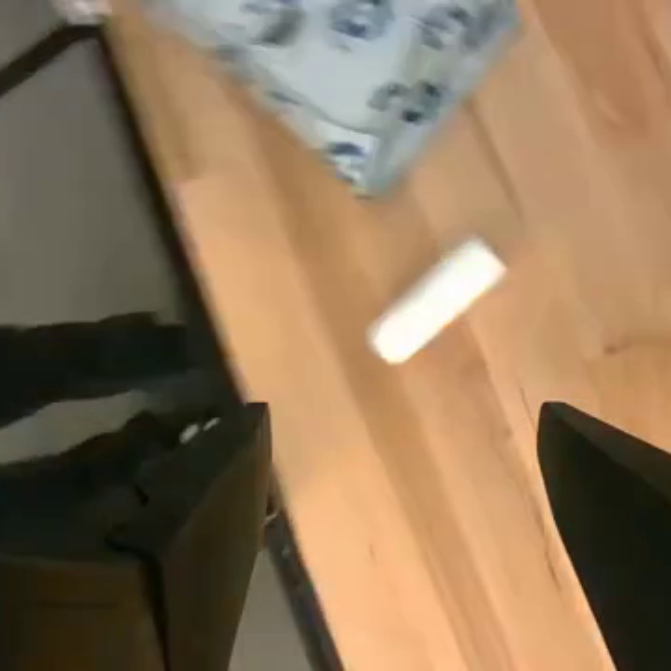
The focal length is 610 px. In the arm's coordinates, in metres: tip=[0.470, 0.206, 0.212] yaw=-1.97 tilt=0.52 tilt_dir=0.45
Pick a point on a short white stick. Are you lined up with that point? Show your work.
Short white stick: pixel (437, 299)
Where the gripper would land: (551, 363)
Gap right in the image ≈ -0.054 m
Gap up in the image ≈ 0.033 m
Image right, in the arm's axes = (cos(yaw), sin(yaw)) = (cos(-1.97), sin(-1.97)) = (-0.389, -0.921)
Image up, in the arm's axes = (-sin(yaw), cos(yaw)) = (0.921, -0.389)
Move = gap right × image right + gap up × image up = -0.054 × (-0.389, -0.921) + 0.033 × (0.921, -0.389) = (0.051, 0.037) m
Goal = tip + move = (0.470, 0.206) + (0.051, 0.037) = (0.521, 0.243) m
Distance to move = √(0.051² + 0.037²) = 0.063 m
Lined up (within 0.02 m)? 0.063 ≥ 0.02, so no
